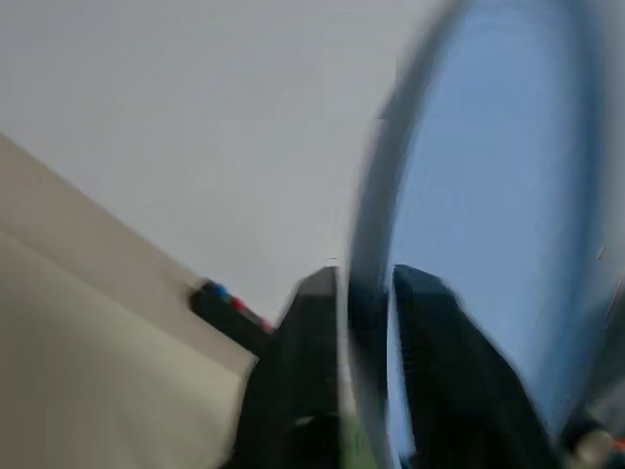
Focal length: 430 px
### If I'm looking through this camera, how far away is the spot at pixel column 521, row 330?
about 17.5 cm

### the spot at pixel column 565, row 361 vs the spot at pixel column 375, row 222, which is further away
the spot at pixel column 565, row 361

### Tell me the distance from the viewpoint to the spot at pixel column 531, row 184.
about 16.4 cm

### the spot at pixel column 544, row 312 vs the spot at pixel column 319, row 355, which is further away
the spot at pixel column 544, row 312

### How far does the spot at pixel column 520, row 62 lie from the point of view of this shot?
about 14.2 cm

